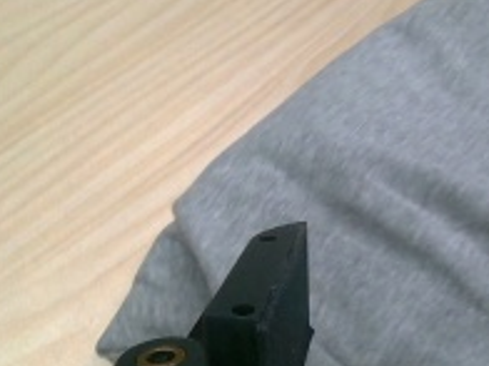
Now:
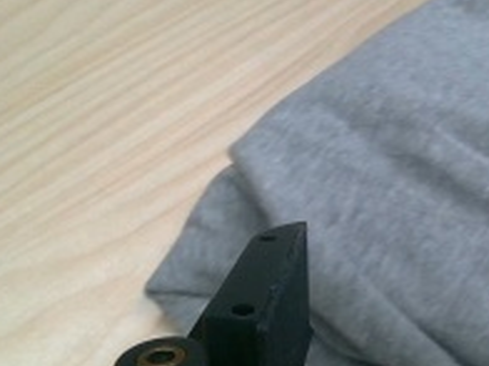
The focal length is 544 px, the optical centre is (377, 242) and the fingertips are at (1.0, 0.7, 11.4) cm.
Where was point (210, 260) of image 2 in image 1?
[158, 316]
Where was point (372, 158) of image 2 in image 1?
[309, 206]
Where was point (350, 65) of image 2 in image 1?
[286, 113]
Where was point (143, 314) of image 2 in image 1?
out of view
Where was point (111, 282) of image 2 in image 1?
[66, 339]
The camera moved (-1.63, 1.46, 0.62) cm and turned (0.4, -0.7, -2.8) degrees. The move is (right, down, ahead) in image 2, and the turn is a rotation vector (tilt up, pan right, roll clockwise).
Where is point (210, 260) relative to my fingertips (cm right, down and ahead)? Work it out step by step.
Same point in image 1: (158, 316)
Lens distortion: small
With the camera's turn undone = (158, 316) rotated by (-0.4, 0.7, 2.8) degrees = (162, 309)
Shift in y = 309 - 260 = 49 px
Pixels from centre = 309 - 242 = 67 px
Depth = (focal length * move down - pixels from centre * move ahead) / shift = (544 * 1.46 - 67 * 0.62) / 49 = (794.24 - 41.54) / 49 = 752.7 / 49 = 15.4 cm
Right of the camera = (x - centre x) * depth / focal length = (210 - 377) * 15.4 / 544 = -4.7 cm
Down from the camera = (y - centre y) * depth / focal length = (260 - 242) * 15.4 / 544 = 0.5 cm
From the fingertips = (right, down, depth) - fingertips = (-4.7, 0.5, 15.4) - (1.0, 0.7, 11.4) = (-5.7, -0.2, 4.0) cm
Between the fingers? no
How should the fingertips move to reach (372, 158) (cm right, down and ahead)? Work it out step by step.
Same point in image 1: (309, 206)
Lens distortion: small
With the camera's turn undone = (309, 206) rotated by (-0.4, 0.7, 2.8) degrees = (318, 207)
Shift in x = 318 - 372 = -54 px
Pixels from centre = 318 - 377 = -59 px
Depth = (focal length * move right - pixels from centre * move ahead) / shift = (544 * (-1.63) - (-59) * 0.62) / (-54) = (-886.72 - (-36.58)) / (-54) = -850.14 / (-54) = 15.7 cm
Right of the camera = (x - centre x) * depth / focal length = (372 - 377) * 15.7 / 544 = -0.1 cm
Down from the camera = (y - centre y) * depth / focal length = (158 - 242) * 15.7 / 544 = -2.4 cm
From the fingertips = (right, down, depth) - fingertips = (-0.1, -2.4, 15.7) - (1.0, 0.7, 11.4) = (-1.1, -3.1, 4.3) cm
Between the fingers? no
